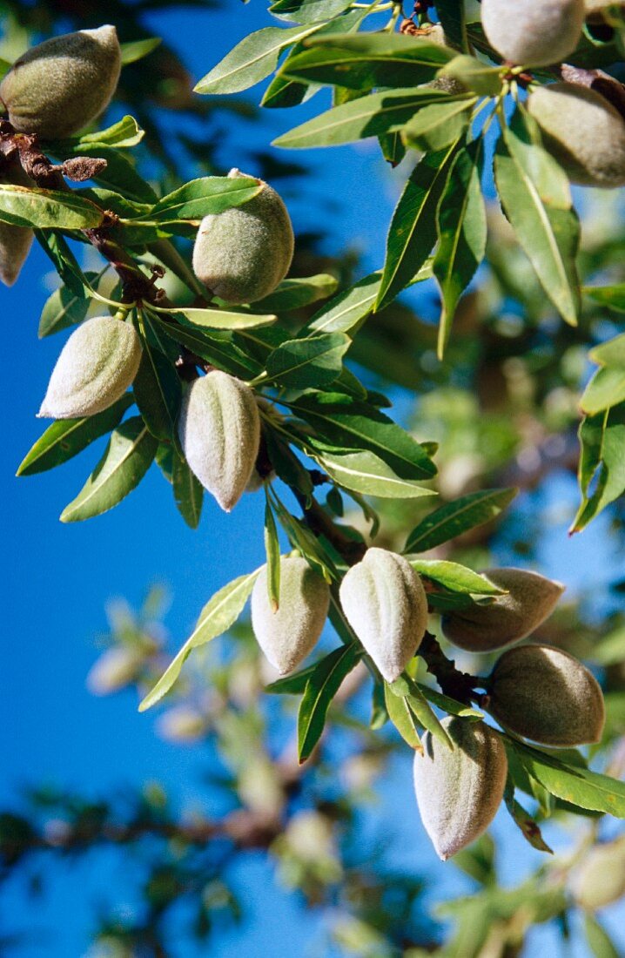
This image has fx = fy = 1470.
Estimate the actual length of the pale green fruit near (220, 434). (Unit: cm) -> About 4.1cm.
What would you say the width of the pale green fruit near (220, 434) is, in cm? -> About 2.3cm.
